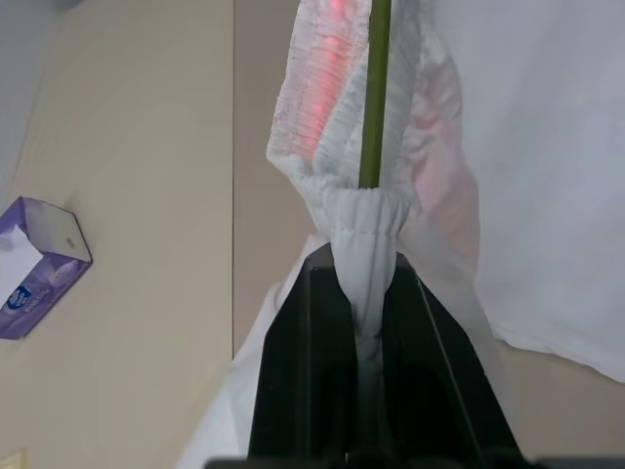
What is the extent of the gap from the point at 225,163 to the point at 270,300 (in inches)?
5.70

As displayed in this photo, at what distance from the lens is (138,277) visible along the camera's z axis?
35.7cm

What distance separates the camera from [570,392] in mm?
185

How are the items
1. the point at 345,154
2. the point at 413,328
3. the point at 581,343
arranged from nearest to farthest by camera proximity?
the point at 413,328
the point at 345,154
the point at 581,343

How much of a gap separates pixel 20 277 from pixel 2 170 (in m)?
0.256

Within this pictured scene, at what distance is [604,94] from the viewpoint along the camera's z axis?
22.3 cm

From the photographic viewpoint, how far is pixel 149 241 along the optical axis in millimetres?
365

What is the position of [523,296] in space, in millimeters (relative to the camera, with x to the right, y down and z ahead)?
(115, 32, 206)

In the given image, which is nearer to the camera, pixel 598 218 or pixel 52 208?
pixel 598 218

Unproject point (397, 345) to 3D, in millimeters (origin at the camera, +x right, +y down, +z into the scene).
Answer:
(14, 17, 61)

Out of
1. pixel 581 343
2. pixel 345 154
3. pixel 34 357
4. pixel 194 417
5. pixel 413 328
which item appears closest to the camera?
pixel 413 328

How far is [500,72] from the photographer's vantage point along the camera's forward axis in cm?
25.2

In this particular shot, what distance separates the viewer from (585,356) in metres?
0.187

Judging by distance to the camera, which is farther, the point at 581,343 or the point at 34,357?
the point at 34,357

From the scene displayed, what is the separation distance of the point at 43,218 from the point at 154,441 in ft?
0.861

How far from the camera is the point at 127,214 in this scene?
398mm

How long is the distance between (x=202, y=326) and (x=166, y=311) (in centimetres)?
4.6

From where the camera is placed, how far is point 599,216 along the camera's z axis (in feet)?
0.667

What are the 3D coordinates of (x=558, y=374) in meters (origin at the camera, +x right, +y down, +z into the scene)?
(0.124, 0.069, 0.189)

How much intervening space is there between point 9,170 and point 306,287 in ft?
2.065

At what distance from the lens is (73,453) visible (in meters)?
0.317

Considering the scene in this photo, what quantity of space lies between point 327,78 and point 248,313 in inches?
8.13
